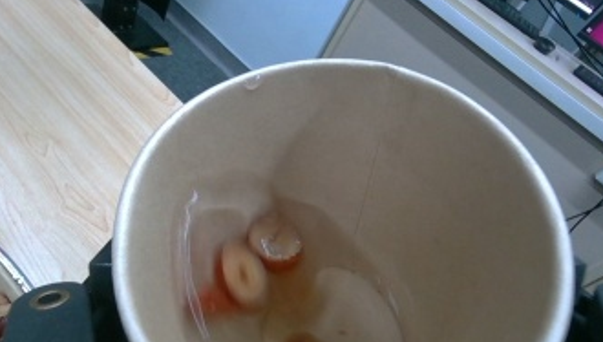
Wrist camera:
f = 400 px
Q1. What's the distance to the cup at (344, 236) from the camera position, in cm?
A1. 13.8cm

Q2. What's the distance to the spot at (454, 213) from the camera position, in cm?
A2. 9.7cm

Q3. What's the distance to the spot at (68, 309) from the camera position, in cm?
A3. 6.1cm

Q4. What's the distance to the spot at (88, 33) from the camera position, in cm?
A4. 51.2cm

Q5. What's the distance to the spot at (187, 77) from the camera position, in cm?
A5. 160.1cm

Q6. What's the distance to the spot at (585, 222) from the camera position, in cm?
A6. 120.9cm

